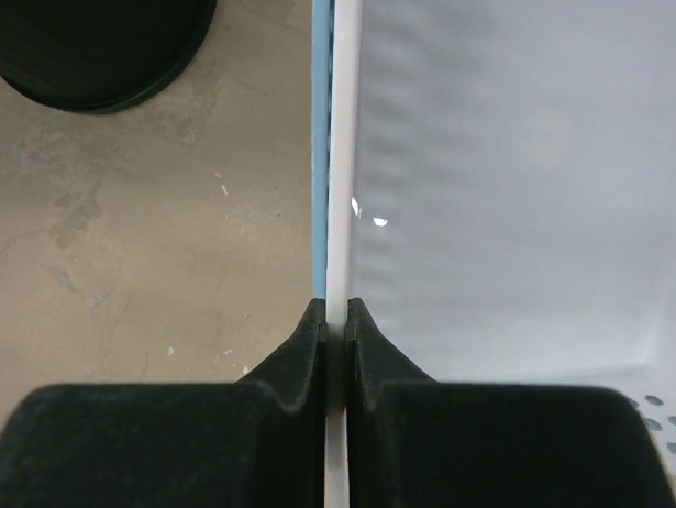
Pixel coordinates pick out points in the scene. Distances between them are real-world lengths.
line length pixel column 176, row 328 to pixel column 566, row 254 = 0.314 m
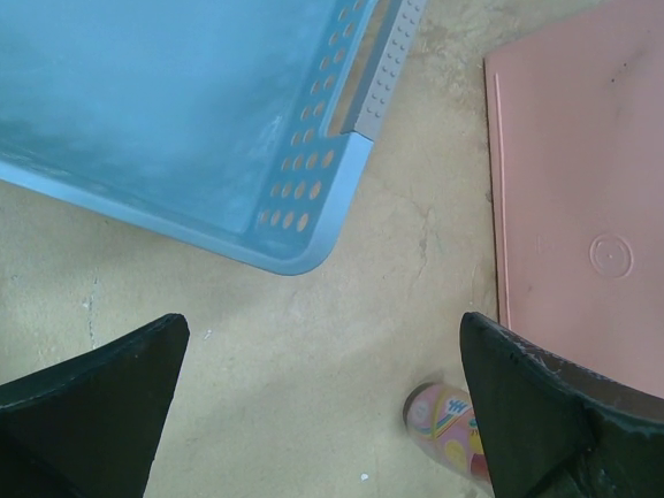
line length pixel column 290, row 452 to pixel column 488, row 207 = 0.219 m
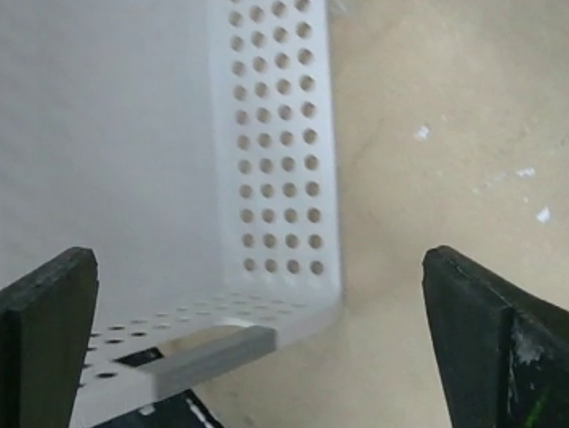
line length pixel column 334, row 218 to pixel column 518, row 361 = 0.259 m
